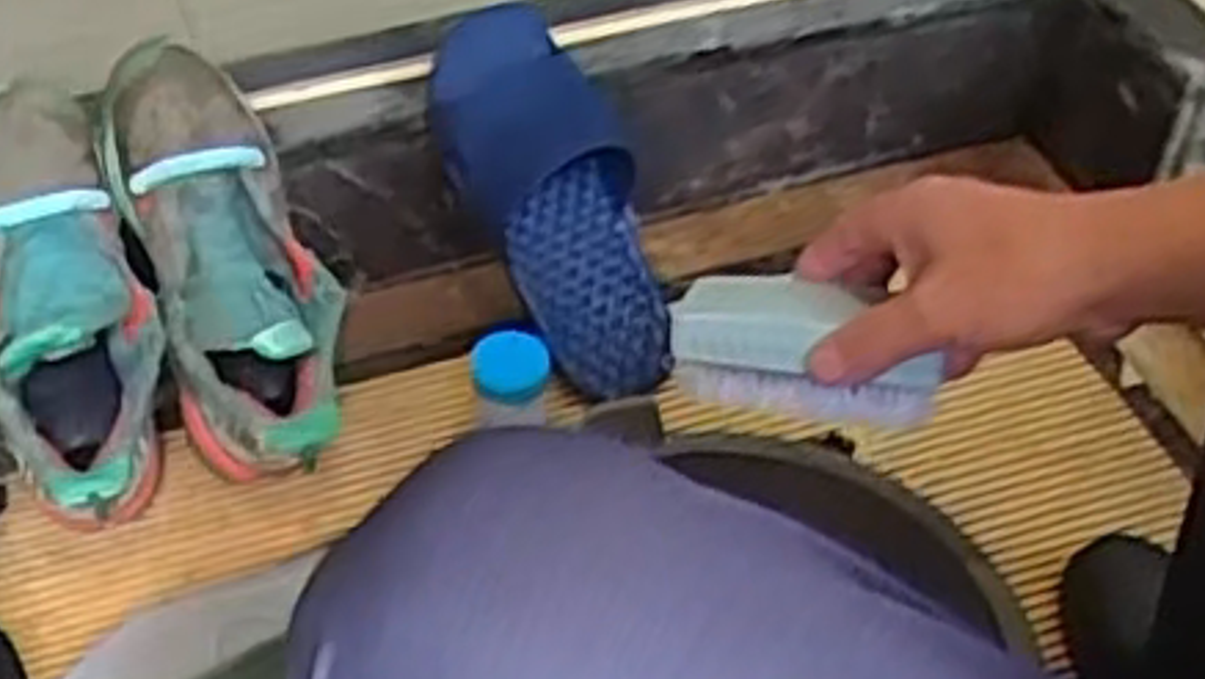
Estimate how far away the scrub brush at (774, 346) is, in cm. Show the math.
Edges: (670, 325), (945, 370)
Real span across the line of sight ≈ 12.5 cm
Span in the image = √((945 - 670)² + (370 - 325)²) = 279 px
Focal length ≈ 1560 px
Distance = focal length × real span / span in the image = 1560 × 12.5 / 279 = 69.9 cm
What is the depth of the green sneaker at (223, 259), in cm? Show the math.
Edges: (167, 39), (299, 470)
Real span across the line of sight ≈ 27.9 cm
Span in the image = √((299 - 167)² + (470 - 39)²) = 451 px
Distance = focal length × real span / span in the image = 1560 × 27.9 / 451 = 96.5 cm
